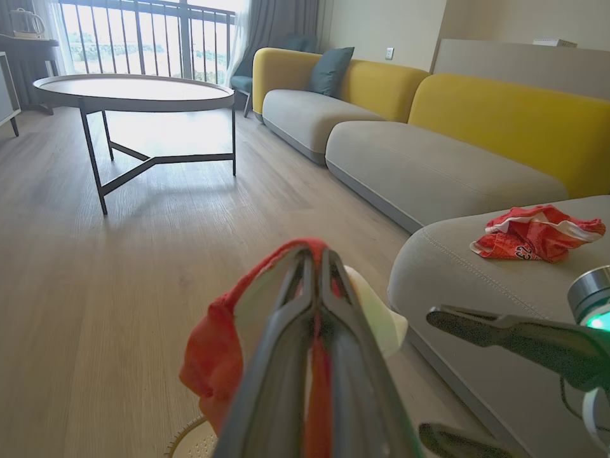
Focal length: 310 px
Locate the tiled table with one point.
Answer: The camera can't see the tiled table from here.
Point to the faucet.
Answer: I can't find the faucet in this picture.
Depth estimate for the round coffee table located at (133, 92), please. Roughly is fine.
Answer: Roughly 119 cm from the viewpoint.
